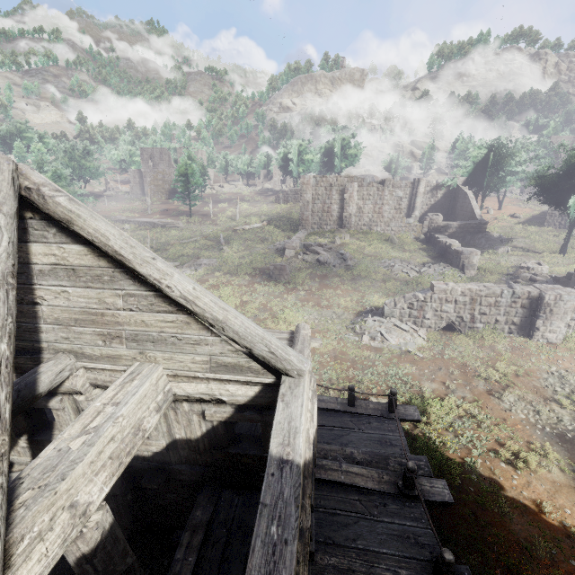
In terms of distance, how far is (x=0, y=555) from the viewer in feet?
7.49

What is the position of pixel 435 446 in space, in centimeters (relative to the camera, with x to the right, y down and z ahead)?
(457, 493, 888)

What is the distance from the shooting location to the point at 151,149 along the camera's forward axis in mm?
66000

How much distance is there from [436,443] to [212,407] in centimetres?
767

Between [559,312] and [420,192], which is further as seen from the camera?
[420,192]

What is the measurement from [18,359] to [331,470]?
645 cm

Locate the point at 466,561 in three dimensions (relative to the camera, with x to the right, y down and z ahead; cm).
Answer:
(392, 600, 629)

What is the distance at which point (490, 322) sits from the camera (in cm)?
1452

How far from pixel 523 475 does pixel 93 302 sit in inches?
454

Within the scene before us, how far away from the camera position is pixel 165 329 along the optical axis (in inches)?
185

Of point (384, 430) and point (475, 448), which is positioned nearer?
point (384, 430)

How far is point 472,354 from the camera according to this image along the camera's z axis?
43.4ft

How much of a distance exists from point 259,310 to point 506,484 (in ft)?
41.7

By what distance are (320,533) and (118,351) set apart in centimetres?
489

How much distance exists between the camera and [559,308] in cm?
1339

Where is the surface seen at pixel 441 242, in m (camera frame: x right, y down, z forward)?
(14.64, -4.31, 27.31)

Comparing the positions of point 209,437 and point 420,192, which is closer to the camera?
point 209,437

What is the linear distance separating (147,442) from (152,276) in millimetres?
3923

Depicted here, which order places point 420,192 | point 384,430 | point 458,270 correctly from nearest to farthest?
point 384,430
point 458,270
point 420,192

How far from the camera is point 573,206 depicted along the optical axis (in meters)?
22.3

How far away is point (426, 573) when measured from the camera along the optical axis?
4.75 metres

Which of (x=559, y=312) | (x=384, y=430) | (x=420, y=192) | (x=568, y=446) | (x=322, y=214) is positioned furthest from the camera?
(x=420, y=192)

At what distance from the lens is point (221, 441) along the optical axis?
571cm
